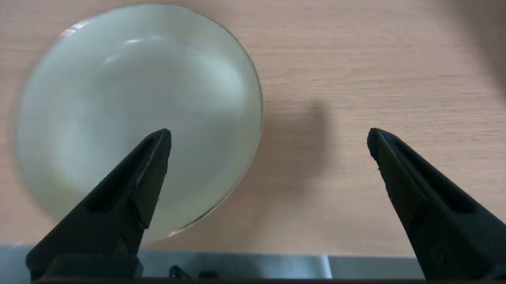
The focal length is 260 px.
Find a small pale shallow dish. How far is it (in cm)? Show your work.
Pixel: (135, 118)
Edge pixels: (22, 95), (258, 143)
Size in pixels = √((258 - 22)² + (143 - 95)²) = 241 px
True size ≈ 16.5 cm
Distance from the camera = focal length × true size / size in pixels = 260 × 16.5 / 241 = 17.8 cm
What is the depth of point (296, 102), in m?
0.173
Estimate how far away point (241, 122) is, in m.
0.168
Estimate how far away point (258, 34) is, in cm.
19.0
